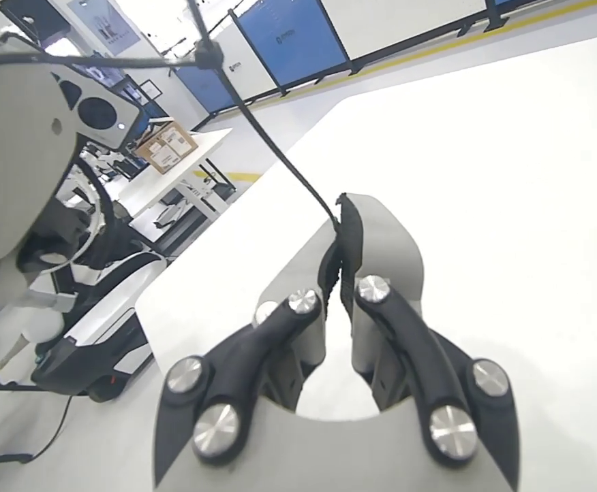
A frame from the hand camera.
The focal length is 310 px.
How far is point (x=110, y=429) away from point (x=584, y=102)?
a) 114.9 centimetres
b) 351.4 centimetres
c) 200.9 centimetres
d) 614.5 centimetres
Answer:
c)
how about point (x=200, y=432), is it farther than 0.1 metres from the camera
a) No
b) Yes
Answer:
a)
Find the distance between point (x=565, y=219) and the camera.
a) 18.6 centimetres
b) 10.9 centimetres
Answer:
a)
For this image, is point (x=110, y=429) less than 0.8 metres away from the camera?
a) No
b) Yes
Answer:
a)
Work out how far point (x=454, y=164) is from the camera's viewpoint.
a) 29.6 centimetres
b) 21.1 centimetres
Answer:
a)
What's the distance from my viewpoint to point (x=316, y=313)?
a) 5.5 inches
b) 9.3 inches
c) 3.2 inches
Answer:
c)
